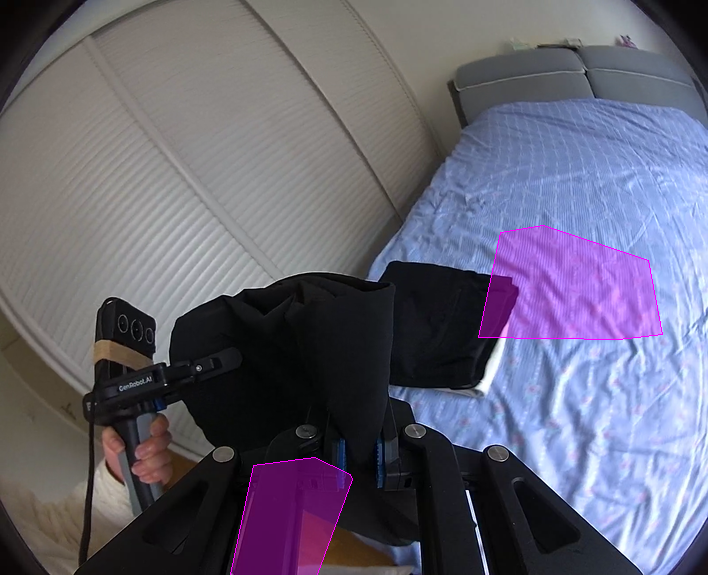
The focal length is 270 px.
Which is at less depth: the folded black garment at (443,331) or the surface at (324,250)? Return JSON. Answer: {"value": "folded black garment at (443,331)"}
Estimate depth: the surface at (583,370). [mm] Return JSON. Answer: {"value_mm": 320}
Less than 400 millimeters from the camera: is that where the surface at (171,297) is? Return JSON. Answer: {"value": false}
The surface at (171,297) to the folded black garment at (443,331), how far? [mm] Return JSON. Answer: {"value_mm": 979}
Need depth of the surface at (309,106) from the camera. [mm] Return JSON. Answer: {"value_mm": 1182}
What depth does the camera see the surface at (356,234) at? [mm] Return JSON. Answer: {"value_mm": 1535}
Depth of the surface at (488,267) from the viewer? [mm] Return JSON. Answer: {"value_mm": 580}
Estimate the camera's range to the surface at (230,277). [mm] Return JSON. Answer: {"value_mm": 1056}
